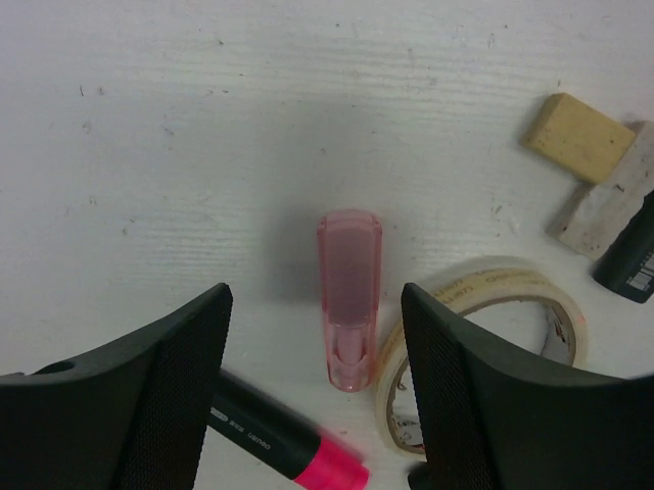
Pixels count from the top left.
(1) what is distance of the surface at (x=391, y=268) to the camera
A) 70.9 centimeters
B) 35.4 centimeters
C) 142.2 centimeters
D) 17.6 centimeters
Solution: D) 17.6 centimeters
(2) what is distance of the pale pink highlighter seen at (x=347, y=296) to the camera
A) 16.7 centimeters
B) 10.6 centimeters
C) 26.4 centimeters
D) 6.7 centimeters
Solution: A) 16.7 centimeters
(3) what is distance of the surface at (x=433, y=195) to the camera
A) 55.4 centimeters
B) 16.7 centimeters
C) 30.4 centimeters
Solution: B) 16.7 centimeters
(4) what is distance of the tan block seen at (x=581, y=136) to the camera
A) 14.7 centimeters
B) 9.7 centimeters
Solution: A) 14.7 centimeters
(5) what is distance of the surface at (x=314, y=436) to the camera
A) 11.1 centimeters
B) 34.2 centimeters
C) 19.5 centimeters
Solution: C) 19.5 centimeters
(6) what is distance of the surface at (x=391, y=279) to the camera
A) 30.6 centimeters
B) 52.5 centimeters
C) 17.8 centimeters
D) 10.3 centimeters
Solution: C) 17.8 centimeters
